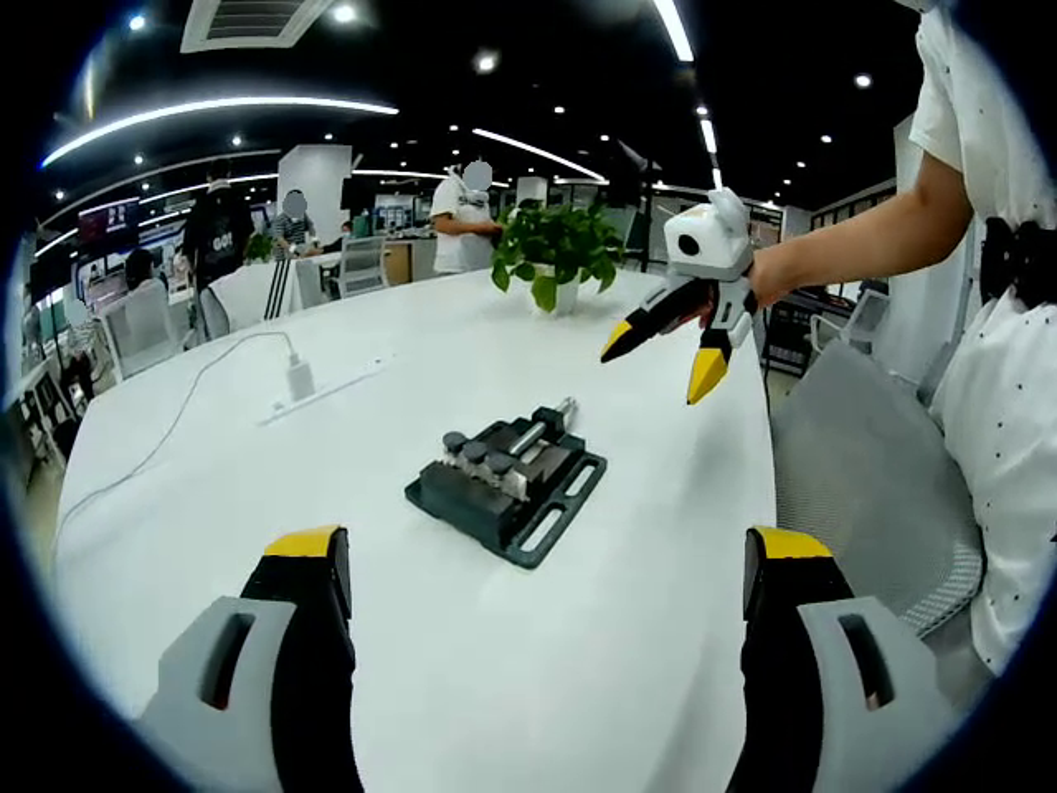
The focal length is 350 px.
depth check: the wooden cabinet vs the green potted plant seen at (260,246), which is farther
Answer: wooden cabinet
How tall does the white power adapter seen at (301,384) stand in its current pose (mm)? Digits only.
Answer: 59
